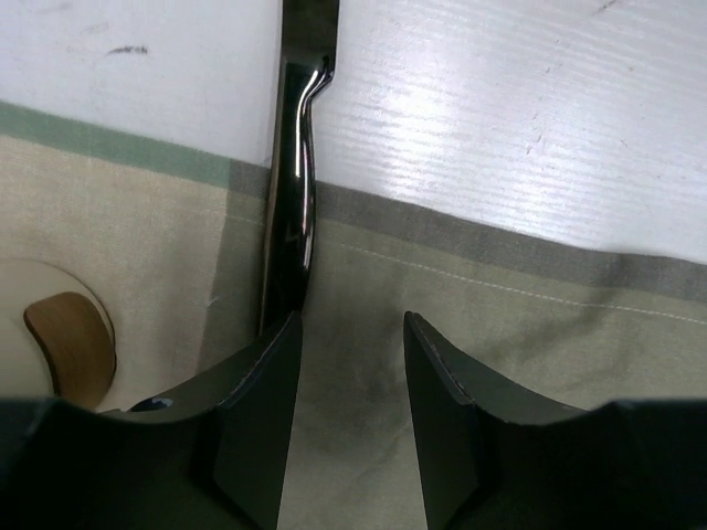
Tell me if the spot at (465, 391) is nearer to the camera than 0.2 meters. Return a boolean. True
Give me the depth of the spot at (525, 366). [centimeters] 15.9
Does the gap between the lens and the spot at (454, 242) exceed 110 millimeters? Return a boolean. True
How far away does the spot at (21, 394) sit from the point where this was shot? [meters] 0.109
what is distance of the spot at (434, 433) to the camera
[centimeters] 9.6
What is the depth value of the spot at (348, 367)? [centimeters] 16.0
